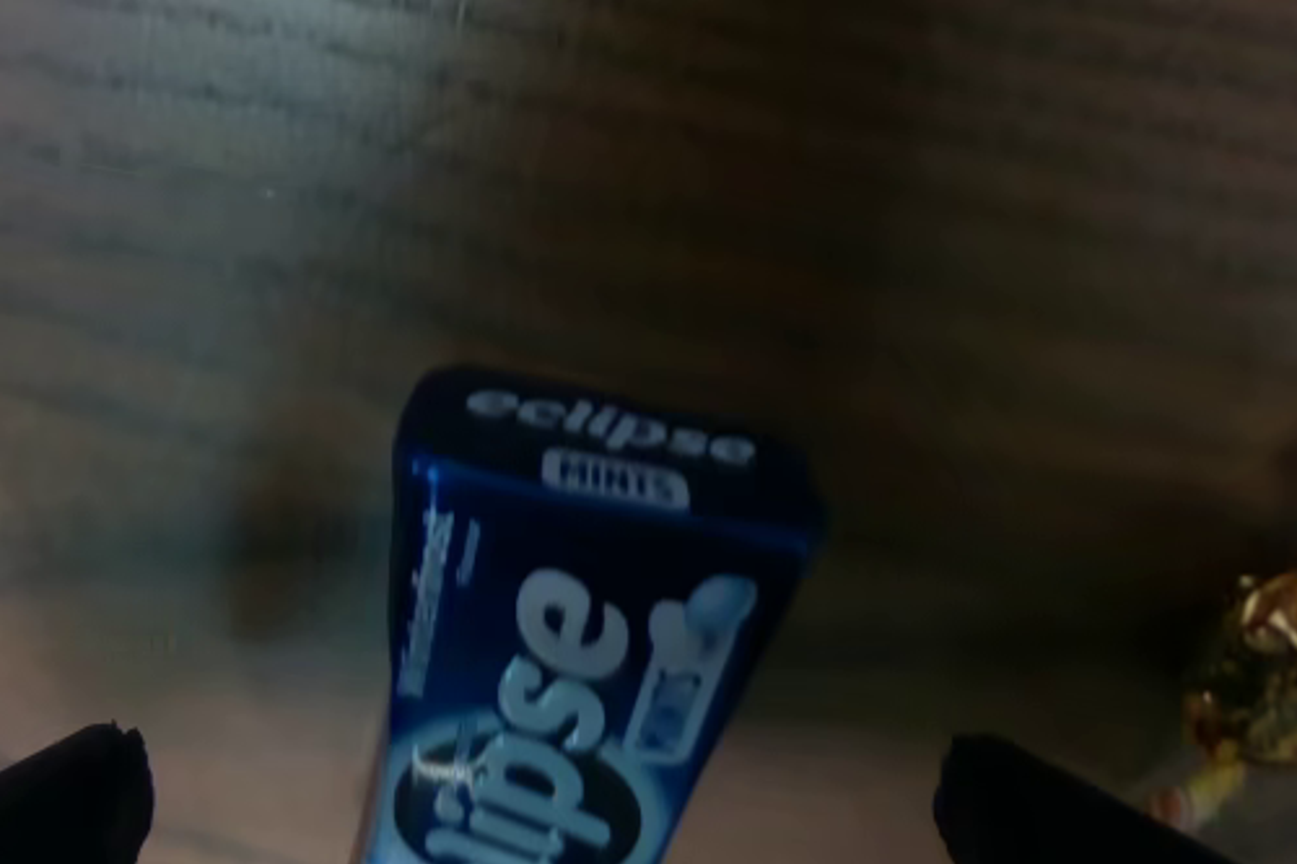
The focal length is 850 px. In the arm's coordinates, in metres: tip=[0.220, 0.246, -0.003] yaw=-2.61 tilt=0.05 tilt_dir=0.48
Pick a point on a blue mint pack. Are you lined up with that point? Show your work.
Blue mint pack: pixel (584, 699)
Spot straight below the gripper: (555, 733)
Offset right in the picture: about 0.003 m
Offset up in the picture: about 0.017 m
Picture right, in the arm's axes = (cos(yaw), sin(yaw)) = (cos(-2.61), sin(-2.61)) = (-0.862, -0.507)
Picture up, in the arm's axes = (-sin(yaw), cos(yaw)) = (0.507, -0.862)
Move = offset right * picture right + offset up * picture up = 0.003 * (-0.862, -0.507) + 0.017 * (0.507, -0.862) = (0.006, -0.016) m
Goal = tip + move = (0.220, 0.246) + (0.006, -0.016) = (0.226, 0.230) m
Length of the move = sqrt(0.006^2 + (-0.016)^2) = 0.017 m
Lined up (within 0.02 m)? 0.017 < 0.02, so yes
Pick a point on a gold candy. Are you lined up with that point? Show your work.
Gold candy: pixel (1285, 657)
Spot straight below the gripper: (555, 733)
Offset right in the picture: about 0.075 m
Offset up in the picture: about 0.017 m
Picture right, in the arm's axes = (cos(yaw), sin(yaw)) = (cos(-2.61), sin(-2.61)) = (-0.862, -0.507)
Picture up, in the arm's axes = (-sin(yaw), cos(yaw)) = (0.507, -0.862)
Move = offset right * picture right + offset up * picture up = 0.075 * (-0.862, -0.507) + 0.017 * (0.507, -0.862) = (-0.056, -0.053) m
Goal = tip + move = (0.220, 0.246) + (-0.056, -0.053) = (0.164, 0.193) m
Length of the move = sqrt((-0.056)^2 + (-0.053)^2) = 0.077 m
Lined up (within 0.02 m)? 0.077 >= 0.02, so no
